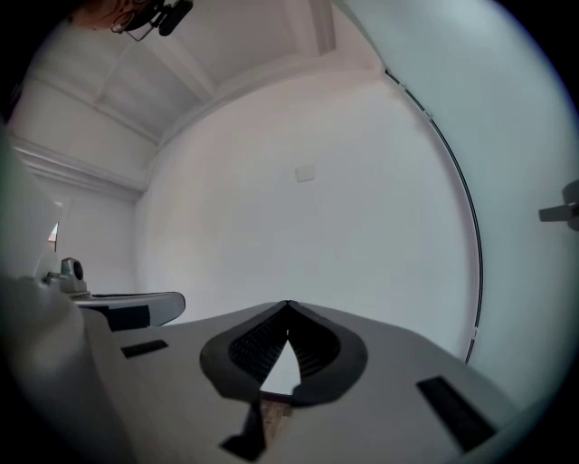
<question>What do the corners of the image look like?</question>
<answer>Dark, from fisheye vignetting</answer>
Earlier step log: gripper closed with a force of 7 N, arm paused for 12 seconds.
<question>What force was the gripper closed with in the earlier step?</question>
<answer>The gripper was closed with a force of 7 N.</answer>
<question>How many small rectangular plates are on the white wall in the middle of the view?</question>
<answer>There is one small rectangular plate on the wall.</answer>
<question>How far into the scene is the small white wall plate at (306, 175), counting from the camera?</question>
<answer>The depth is 698 mm.</answer>
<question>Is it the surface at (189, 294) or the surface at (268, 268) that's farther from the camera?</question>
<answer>The surface at (189, 294), by depth.</answer>
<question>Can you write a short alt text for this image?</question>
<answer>Fisheye view past a gripper's dark jaws toward a tall white wall and a pale ceiling.</answer>
